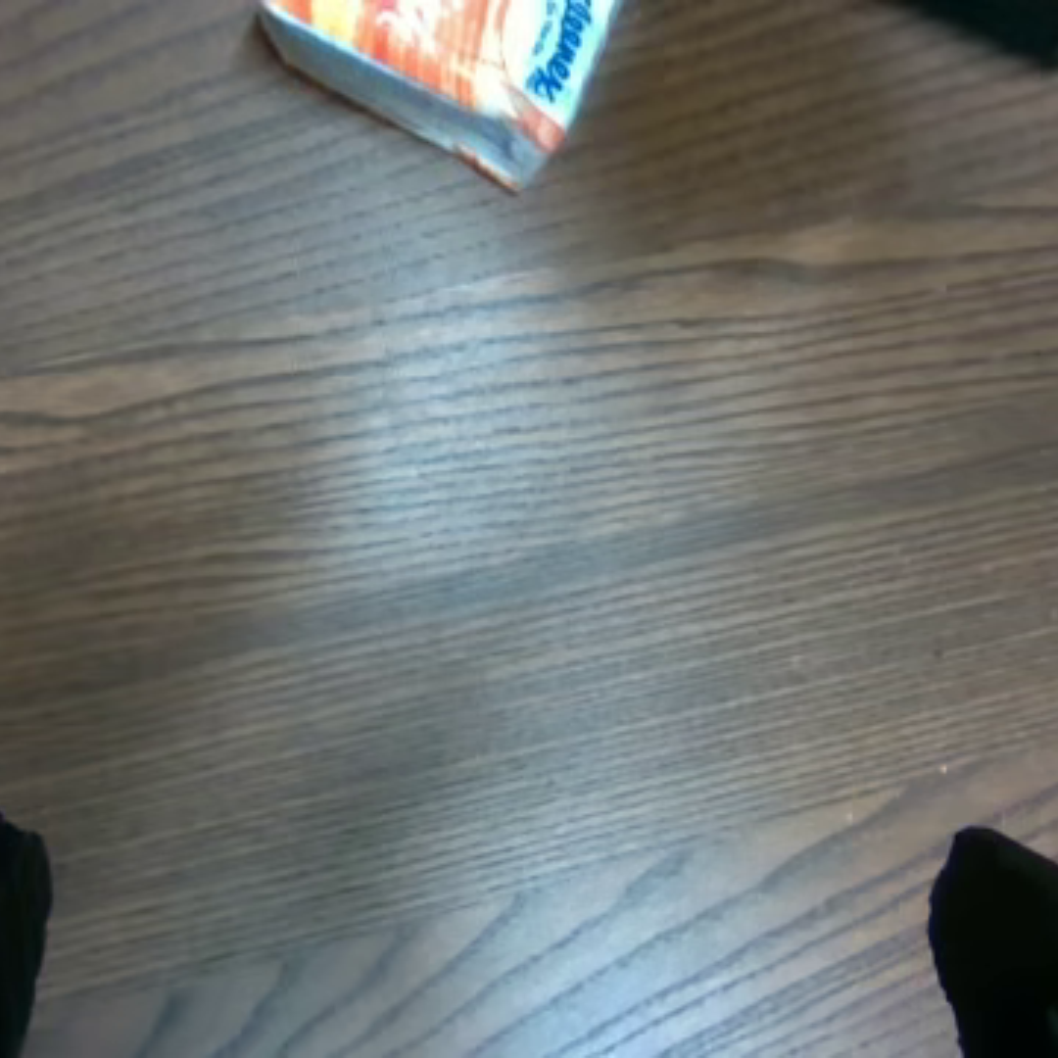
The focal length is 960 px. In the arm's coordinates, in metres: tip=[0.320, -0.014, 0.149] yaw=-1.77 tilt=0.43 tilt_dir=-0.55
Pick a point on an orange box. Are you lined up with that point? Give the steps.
Orange box: at (471, 69)
Where the gripper would land: (382, 630)
Error right in the image ≈ 0.017 m
Error up in the image ≈ 0.133 m
Image right, in the arm's axes = (cos(yaw), sin(yaw)) = (cos(-1.77), sin(-1.77)) = (-0.198, -0.980)
Image up, in the arm's axes = (-sin(yaw), cos(yaw)) = (0.980, -0.198)
Move = error right × image right + error up × image up = 0.017 × (-0.198, -0.980) + 0.133 × (0.980, -0.198) = (0.127, -0.043) m
New position = tip + move = (0.320, -0.014) + (0.127, -0.043) = (0.447, -0.057) m
Distance to move = √(0.127² + (-0.043)²) = 0.134 m
Lined up (within 0.02 m)? 0.134 ≥ 0.02, so no
